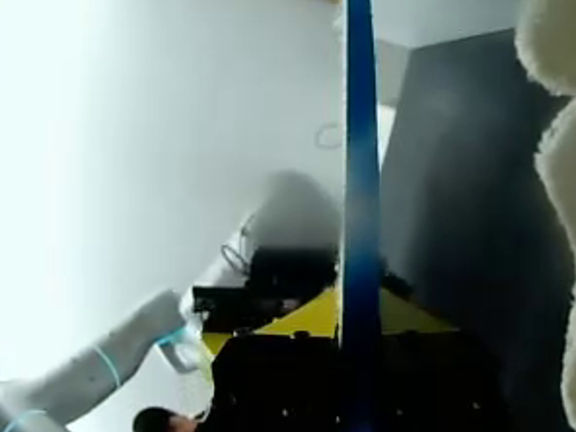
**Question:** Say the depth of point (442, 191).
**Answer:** 43.7 centimetres

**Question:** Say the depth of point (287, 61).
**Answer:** 140.8 centimetres

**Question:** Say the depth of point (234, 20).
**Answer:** 136.5 centimetres

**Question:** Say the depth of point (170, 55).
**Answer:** 141.1 centimetres

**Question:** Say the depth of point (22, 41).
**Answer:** 139.0 centimetres

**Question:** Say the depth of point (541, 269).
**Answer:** 24.9 centimetres

